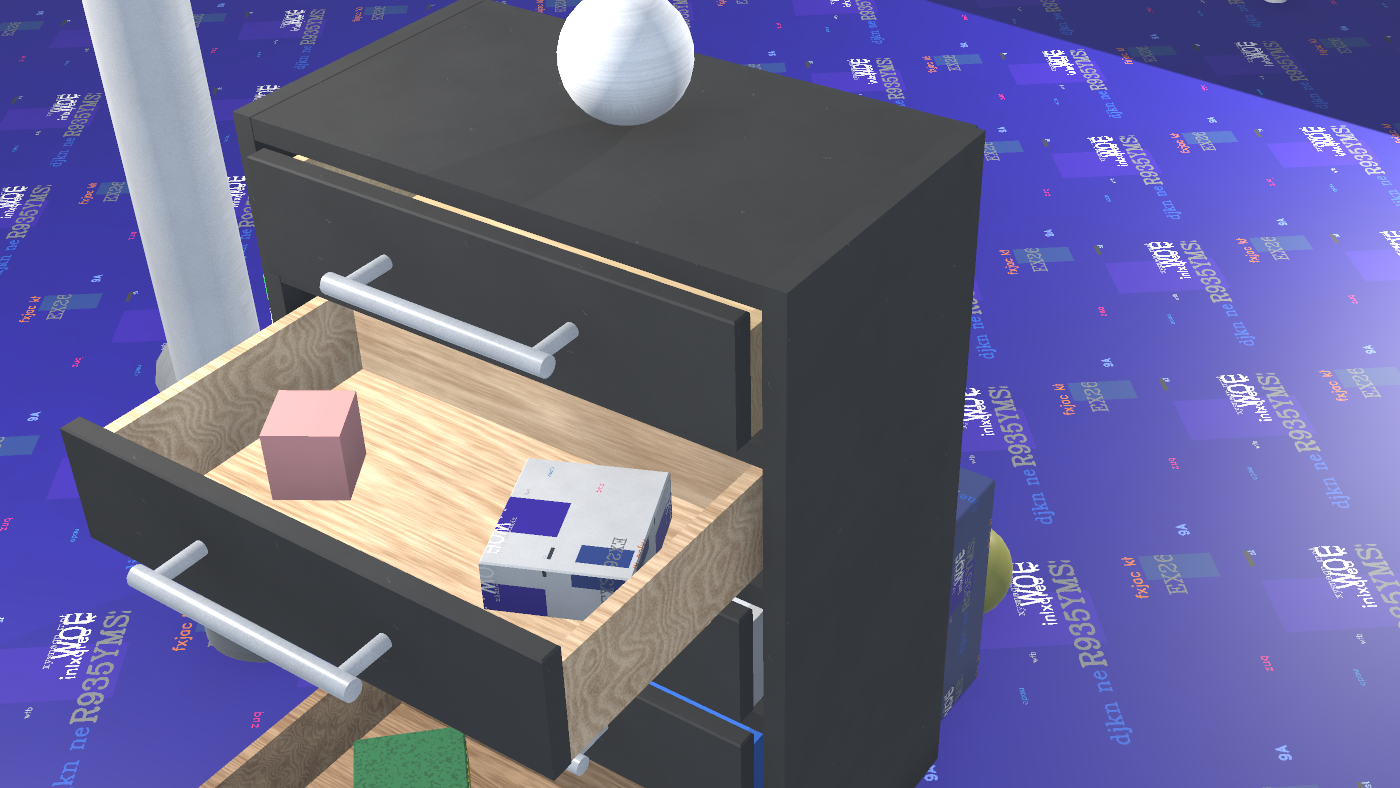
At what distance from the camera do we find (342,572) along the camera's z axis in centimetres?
73.9

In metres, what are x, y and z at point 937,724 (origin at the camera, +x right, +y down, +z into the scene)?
(0.146, 0.203, 1.064)

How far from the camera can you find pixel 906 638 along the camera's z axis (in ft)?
3.183

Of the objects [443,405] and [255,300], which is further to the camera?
[255,300]

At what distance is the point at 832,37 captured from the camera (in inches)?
79.58

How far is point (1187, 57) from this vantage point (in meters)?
1.951

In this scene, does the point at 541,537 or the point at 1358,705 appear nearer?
the point at 541,537

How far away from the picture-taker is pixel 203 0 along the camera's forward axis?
216.3cm

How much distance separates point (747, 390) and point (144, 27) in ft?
1.353

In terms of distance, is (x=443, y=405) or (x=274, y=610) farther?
(x=443, y=405)

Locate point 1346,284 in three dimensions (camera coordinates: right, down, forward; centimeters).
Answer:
(57.4, -9.7, 154.1)

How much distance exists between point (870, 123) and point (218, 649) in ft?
1.986

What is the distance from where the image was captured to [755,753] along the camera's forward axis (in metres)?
0.895

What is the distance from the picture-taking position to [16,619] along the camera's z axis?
1.214 m

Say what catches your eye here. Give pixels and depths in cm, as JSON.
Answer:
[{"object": "cube", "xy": [313, 445], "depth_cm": 86.2}, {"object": "ball", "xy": [625, 59], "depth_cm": 81.0}]

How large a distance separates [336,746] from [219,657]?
5.98 inches

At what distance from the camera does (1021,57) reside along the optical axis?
1962 mm

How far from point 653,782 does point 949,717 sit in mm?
259
